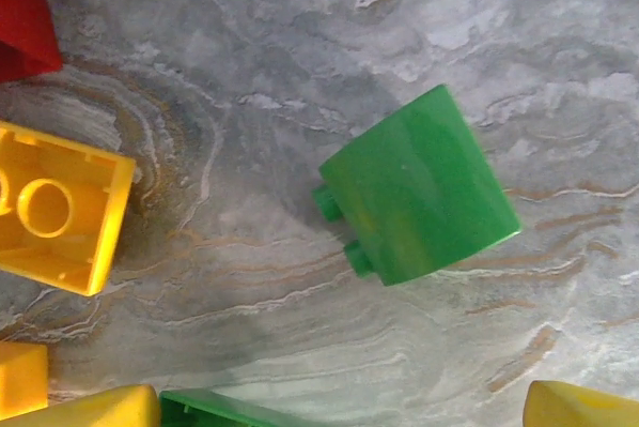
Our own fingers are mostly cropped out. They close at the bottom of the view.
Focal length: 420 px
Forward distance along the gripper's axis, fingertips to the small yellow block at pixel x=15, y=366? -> 1.0cm.
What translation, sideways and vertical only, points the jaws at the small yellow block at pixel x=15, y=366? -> Left 8.0cm, then up 0.2cm.
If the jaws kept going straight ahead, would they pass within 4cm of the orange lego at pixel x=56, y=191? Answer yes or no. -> No.
